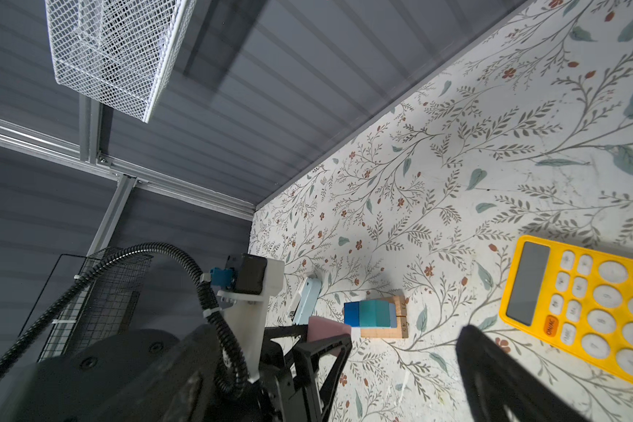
How much lateral travel brings the tool tip in line with the yellow calculator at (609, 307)?
[1] 222 millimeters to the left [2] 222 millimeters to the right

2

How far is the yellow calculator in front of your fingers, counting only the direction they point?
[1] 76 millimeters [2] 113 millimeters

1

